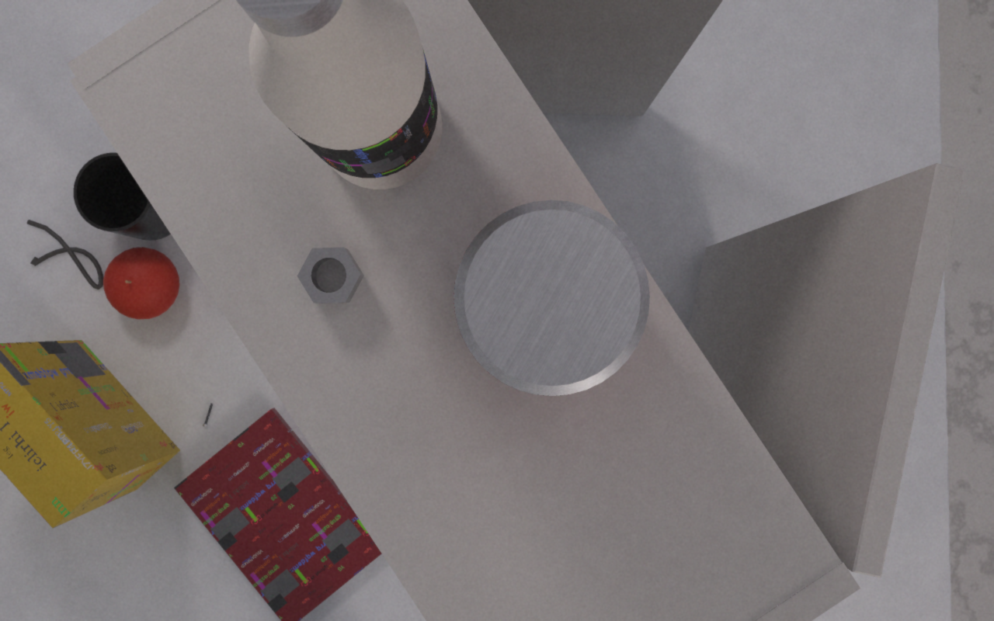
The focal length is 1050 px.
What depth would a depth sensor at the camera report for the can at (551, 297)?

15.5 inches

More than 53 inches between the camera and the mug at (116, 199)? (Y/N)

N

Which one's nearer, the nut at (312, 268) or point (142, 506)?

the nut at (312, 268)

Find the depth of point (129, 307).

39.9 inches

